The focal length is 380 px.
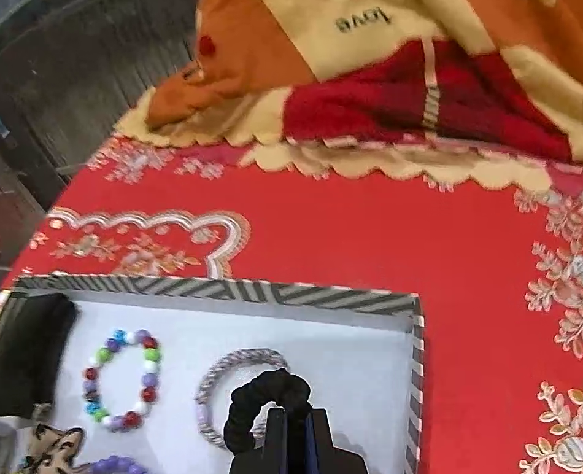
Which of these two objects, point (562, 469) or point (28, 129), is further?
point (28, 129)

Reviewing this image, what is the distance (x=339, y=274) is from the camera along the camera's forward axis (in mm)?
249

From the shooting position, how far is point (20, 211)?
1149 millimetres

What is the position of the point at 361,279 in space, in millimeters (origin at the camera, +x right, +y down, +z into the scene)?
(45, 27, 244)

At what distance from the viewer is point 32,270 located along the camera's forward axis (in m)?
0.33

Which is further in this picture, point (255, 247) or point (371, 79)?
point (371, 79)

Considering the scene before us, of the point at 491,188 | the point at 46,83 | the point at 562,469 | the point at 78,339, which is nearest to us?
the point at 562,469

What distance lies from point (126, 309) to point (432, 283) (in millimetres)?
219

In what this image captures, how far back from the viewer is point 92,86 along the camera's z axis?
0.74 metres

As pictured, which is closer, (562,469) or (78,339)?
(562,469)

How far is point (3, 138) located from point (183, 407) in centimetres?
114.3

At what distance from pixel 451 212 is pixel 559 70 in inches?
7.91

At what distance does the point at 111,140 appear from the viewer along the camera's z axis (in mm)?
458

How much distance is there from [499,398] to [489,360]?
0.02 m

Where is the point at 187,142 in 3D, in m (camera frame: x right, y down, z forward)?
(-0.114, -0.110, 0.406)

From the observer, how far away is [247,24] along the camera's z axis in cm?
38.7

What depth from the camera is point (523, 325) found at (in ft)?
0.65

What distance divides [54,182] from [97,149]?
0.30 meters

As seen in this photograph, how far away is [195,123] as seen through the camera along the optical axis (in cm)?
41.2

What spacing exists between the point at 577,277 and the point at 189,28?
2.228 feet

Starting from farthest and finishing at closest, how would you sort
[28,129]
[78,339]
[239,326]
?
1. [28,129]
2. [78,339]
3. [239,326]

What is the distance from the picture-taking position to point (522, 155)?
0.30 metres

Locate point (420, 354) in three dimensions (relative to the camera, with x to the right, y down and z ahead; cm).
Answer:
(6.0, 5.2, 16.1)
